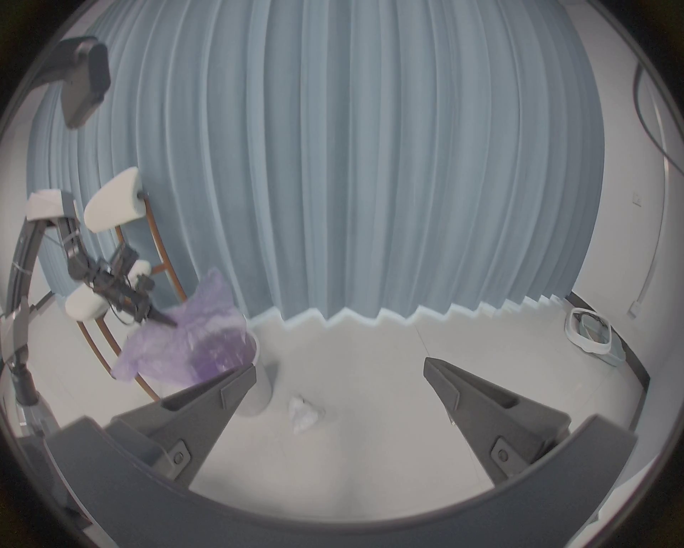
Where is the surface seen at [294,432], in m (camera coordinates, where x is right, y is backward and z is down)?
(-0.139, -0.439, 0.471)

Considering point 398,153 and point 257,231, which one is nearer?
point 398,153

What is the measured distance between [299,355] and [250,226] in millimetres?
554

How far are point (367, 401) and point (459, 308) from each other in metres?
0.66

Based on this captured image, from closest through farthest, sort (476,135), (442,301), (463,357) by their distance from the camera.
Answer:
(476,135), (463,357), (442,301)

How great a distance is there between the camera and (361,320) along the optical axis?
85.1 centimetres

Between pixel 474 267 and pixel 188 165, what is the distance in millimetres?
1237

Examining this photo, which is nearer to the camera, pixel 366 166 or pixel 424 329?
pixel 366 166

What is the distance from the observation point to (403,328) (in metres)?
0.79

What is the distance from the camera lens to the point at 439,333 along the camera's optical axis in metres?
0.74

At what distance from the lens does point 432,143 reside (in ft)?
1.61

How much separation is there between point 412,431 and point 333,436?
233 mm

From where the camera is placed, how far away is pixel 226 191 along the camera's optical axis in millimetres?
565

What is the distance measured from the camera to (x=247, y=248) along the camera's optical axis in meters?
0.71

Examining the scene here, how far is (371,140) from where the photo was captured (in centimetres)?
51.2

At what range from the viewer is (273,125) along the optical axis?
18.22 inches

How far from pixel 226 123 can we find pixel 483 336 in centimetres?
133.4

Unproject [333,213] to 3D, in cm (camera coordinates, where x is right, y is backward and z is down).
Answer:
(-2.5, -62.3, -21.1)

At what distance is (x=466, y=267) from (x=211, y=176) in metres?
1.07

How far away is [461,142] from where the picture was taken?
479mm

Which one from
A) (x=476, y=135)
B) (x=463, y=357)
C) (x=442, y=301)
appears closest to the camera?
(x=476, y=135)

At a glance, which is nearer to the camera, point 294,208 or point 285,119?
point 285,119

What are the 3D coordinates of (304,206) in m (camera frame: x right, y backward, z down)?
(-0.138, -0.660, -0.254)
